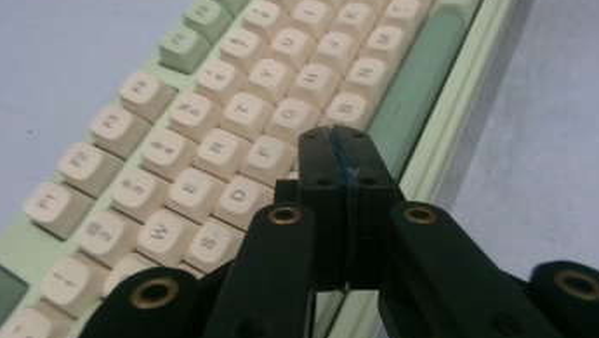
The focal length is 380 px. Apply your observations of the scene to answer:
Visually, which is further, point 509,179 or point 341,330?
point 509,179

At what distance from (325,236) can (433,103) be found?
8.8 cm

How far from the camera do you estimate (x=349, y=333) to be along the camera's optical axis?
0.111 m

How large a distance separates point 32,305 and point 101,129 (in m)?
0.068

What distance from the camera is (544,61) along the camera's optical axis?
16.8 cm

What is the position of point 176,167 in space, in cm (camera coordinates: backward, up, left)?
(-14.4, 0.1, 4.6)

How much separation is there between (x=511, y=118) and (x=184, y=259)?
142mm

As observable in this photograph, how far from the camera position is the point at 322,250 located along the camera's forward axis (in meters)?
0.086

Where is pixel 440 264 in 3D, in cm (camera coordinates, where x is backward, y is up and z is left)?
(-6.3, -1.6, -2.4)

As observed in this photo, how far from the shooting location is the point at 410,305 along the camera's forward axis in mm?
74

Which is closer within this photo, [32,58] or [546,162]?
[546,162]

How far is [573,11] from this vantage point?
17.8cm

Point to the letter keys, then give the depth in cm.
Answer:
[247, 117], 14.9 cm

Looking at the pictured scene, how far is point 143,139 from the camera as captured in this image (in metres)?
0.158

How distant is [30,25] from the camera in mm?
278

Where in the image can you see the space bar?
(415, 89)

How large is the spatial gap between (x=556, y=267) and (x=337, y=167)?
4.9 cm

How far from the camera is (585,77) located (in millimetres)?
159
